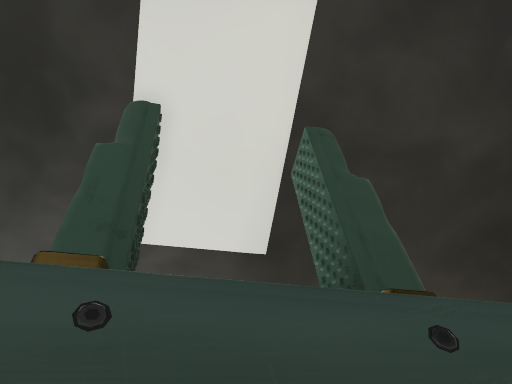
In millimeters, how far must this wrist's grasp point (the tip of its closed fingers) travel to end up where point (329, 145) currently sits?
34

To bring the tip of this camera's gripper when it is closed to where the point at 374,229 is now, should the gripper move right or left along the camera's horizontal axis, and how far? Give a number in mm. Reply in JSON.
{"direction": "right", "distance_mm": 37}

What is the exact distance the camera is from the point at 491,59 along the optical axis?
20.8cm

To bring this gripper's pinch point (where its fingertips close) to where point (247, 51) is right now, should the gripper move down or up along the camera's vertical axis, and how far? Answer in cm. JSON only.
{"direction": "up", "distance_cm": 4.3}

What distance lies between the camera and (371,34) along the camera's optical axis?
7.73 inches

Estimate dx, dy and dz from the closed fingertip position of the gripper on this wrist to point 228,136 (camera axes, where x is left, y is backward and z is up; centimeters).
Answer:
(0.4, -5.3, 0.8)

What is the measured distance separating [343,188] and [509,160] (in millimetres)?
153

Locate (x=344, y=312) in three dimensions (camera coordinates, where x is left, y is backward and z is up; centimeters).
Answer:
(-1.3, -6.7, -1.8)

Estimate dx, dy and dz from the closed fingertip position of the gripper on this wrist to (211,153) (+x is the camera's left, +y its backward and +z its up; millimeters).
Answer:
(12, -55, 0)

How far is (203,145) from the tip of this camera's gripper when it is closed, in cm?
5.5

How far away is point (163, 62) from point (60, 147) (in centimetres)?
6.0

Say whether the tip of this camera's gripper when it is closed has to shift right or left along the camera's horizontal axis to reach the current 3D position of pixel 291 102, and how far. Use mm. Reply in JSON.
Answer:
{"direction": "right", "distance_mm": 25}

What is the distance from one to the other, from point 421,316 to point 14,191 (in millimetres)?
190

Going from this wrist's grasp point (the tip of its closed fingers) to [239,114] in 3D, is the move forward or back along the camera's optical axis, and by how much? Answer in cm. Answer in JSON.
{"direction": "forward", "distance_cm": 5.0}

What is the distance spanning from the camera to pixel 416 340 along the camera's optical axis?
6.5 cm

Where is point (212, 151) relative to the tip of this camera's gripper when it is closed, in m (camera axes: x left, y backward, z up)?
(0.011, -0.055, 0.001)

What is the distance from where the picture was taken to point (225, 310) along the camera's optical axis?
63mm

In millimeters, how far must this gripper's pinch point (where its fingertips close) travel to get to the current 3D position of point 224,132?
53

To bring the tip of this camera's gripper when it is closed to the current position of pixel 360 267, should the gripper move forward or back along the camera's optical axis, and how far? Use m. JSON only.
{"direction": "back", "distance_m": 0.055}

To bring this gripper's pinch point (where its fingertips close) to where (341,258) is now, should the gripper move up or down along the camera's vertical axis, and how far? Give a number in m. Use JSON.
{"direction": "down", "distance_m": 0.033}
